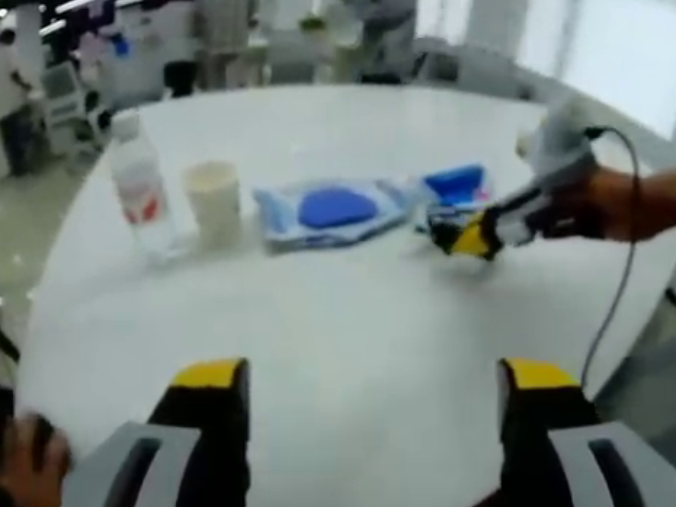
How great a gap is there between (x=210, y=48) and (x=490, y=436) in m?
2.78

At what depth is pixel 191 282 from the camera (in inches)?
12.36

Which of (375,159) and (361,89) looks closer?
(375,159)

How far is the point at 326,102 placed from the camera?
2.818 ft

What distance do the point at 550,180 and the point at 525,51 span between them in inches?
112.19

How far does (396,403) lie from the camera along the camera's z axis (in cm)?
23.3

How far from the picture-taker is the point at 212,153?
0.55m

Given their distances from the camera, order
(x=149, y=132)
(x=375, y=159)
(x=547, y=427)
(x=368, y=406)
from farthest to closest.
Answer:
(x=149, y=132), (x=375, y=159), (x=368, y=406), (x=547, y=427)

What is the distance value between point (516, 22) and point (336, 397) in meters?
3.22

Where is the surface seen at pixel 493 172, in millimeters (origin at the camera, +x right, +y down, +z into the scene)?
(330, -173, 583)

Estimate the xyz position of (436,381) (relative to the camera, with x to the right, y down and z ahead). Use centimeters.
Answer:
(8.5, 11.5, 24.8)

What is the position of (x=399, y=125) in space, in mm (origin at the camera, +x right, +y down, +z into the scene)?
(153, -330, 738)

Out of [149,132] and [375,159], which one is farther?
[149,132]

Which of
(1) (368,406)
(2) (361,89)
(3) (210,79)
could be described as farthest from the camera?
(3) (210,79)

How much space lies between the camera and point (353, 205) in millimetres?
422

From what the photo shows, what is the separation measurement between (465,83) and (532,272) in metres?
1.37

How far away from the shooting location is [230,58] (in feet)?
6.97

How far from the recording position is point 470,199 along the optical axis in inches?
18.50

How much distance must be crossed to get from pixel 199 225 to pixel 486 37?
334.2 centimetres

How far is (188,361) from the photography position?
24.5 centimetres

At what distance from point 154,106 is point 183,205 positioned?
0.69m

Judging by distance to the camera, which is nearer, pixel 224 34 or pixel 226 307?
pixel 226 307

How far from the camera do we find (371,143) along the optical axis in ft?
2.06
